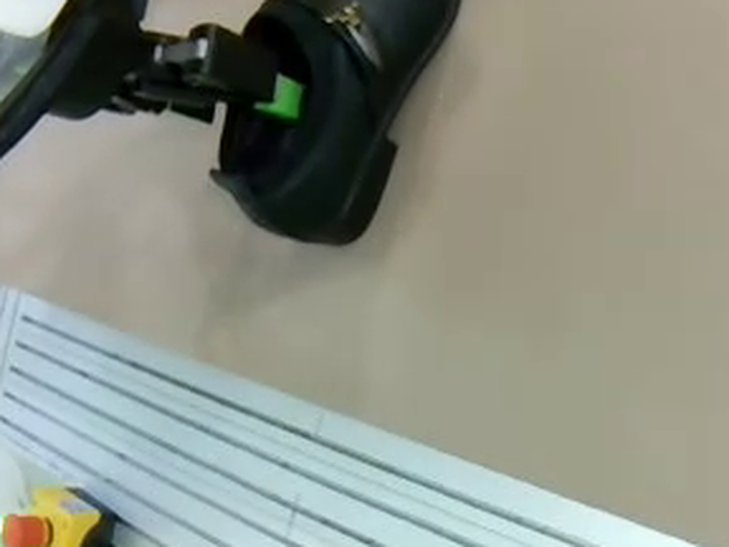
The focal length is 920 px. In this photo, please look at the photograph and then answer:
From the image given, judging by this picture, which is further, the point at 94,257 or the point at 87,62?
the point at 94,257

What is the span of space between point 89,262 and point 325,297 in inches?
9.99

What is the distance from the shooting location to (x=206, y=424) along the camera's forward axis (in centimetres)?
81.8

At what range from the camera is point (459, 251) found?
0.532 m

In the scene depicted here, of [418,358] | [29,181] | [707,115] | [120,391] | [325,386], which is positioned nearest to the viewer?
[707,115]

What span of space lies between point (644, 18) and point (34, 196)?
559 mm

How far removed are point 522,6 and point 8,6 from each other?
0.990 feet

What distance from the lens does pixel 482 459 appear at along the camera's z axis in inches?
19.68

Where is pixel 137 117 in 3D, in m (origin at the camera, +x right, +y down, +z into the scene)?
(-0.185, -0.129, 0.732)

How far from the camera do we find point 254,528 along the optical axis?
0.765 m

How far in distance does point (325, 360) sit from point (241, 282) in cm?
9.4

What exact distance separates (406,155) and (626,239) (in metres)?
0.156

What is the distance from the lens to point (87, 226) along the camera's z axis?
0.747 metres

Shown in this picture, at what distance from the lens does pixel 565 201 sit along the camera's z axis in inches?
19.61

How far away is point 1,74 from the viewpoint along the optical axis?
1.328 ft

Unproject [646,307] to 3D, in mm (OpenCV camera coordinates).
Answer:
(145, 16, 460)

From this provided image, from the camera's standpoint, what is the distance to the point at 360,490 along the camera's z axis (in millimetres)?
708

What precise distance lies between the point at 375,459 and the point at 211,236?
214 millimetres

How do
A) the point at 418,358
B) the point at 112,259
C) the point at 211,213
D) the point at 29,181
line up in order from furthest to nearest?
the point at 29,181 > the point at 112,259 > the point at 211,213 > the point at 418,358

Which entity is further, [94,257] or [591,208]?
[94,257]

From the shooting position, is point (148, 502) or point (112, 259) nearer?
point (112, 259)

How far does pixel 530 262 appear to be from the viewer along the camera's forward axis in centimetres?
50.5

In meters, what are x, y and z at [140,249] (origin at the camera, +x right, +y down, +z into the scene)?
(-0.173, -0.021, 0.700)
